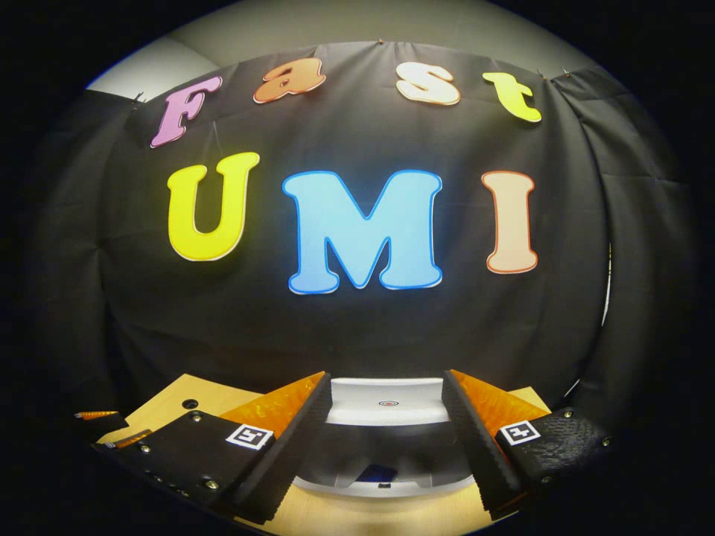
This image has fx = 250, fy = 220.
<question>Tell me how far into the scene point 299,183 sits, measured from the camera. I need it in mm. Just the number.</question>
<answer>480</answer>
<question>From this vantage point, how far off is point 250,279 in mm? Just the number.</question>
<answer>508</answer>
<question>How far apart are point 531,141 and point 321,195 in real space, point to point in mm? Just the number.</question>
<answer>593</answer>
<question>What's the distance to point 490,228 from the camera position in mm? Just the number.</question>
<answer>477</answer>
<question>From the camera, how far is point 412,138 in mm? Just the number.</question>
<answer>460</answer>
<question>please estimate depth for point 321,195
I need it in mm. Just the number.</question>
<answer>481</answer>
